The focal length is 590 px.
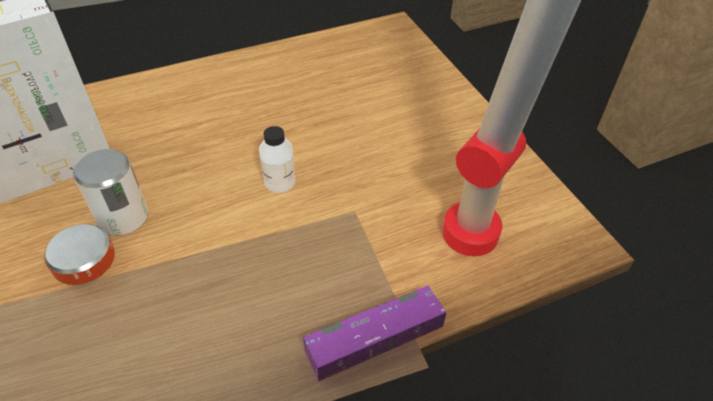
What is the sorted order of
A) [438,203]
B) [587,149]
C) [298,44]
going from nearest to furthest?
[438,203], [298,44], [587,149]

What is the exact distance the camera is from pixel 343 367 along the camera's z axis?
0.711 m

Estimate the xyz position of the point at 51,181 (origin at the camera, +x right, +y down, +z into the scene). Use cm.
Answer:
(-47.7, -3.0, 91.5)

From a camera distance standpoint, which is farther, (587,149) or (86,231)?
(587,149)

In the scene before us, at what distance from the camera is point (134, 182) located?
0.819 meters

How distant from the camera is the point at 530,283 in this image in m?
0.808

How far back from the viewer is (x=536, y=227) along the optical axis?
876 mm

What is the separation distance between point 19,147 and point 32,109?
6.7 cm

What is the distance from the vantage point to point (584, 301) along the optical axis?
6.206 feet

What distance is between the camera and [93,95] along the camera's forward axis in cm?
107.2

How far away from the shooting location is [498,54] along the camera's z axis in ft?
9.218

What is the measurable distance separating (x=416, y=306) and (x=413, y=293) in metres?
0.020

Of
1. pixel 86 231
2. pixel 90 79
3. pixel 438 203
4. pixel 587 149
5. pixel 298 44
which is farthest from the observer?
pixel 90 79

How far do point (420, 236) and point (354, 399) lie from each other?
0.960m

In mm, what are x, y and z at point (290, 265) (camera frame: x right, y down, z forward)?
(-93, 91, 823)

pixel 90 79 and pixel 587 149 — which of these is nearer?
pixel 587 149

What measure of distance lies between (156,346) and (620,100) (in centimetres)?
208.3

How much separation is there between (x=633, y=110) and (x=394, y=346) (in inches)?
73.95

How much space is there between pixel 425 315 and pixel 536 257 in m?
0.213

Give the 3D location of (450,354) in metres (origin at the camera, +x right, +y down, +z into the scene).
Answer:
(0.281, 0.463, 1.763)

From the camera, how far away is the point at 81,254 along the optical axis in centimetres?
78.8

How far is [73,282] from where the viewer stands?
0.786 metres
